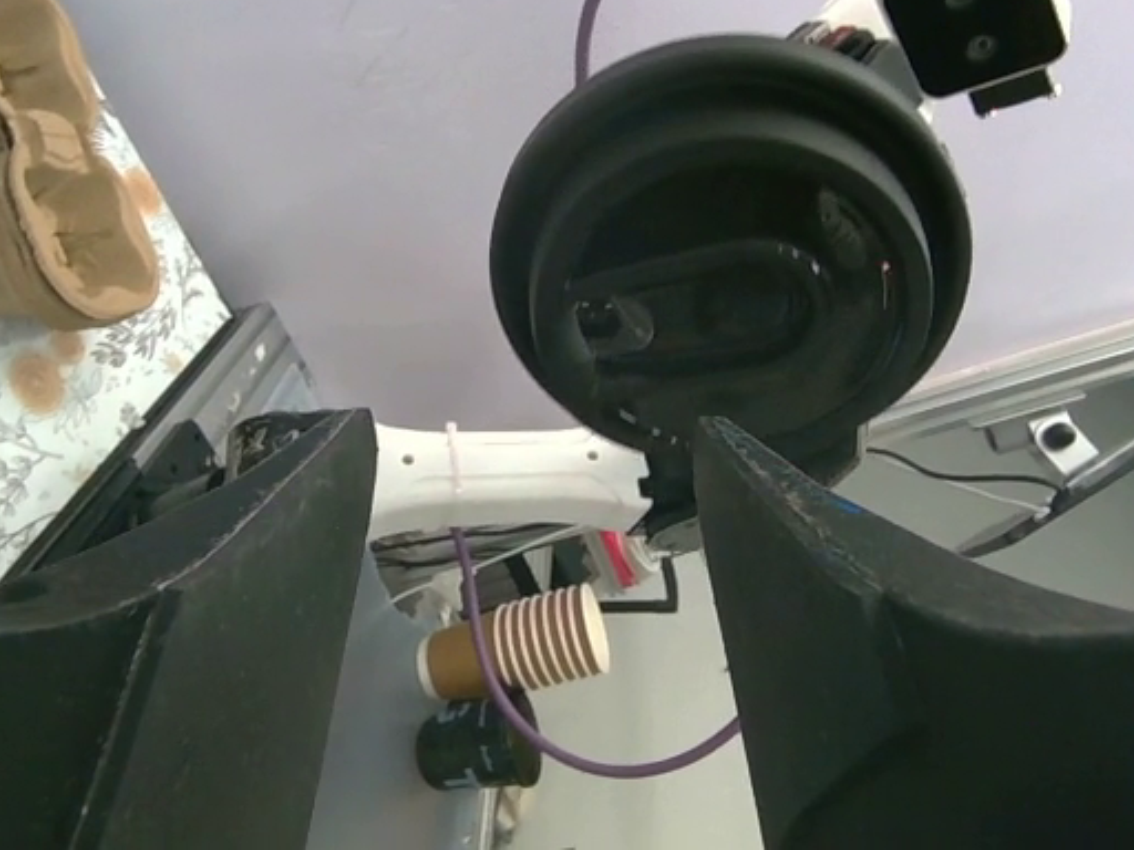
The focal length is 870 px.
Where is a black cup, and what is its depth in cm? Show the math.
Location: (470, 744)
Edges: (476, 700), (479, 786)
Size in the image = √((479 − 476)² + (786 − 700)²) = 86 px
Physical size ≈ 7.3 cm
Depth = focal length × physical size ÷ size in the image = 870 × 7.3 ÷ 86 = 73.8 cm
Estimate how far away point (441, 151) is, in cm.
72.8
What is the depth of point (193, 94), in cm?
71.1
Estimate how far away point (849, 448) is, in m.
0.172
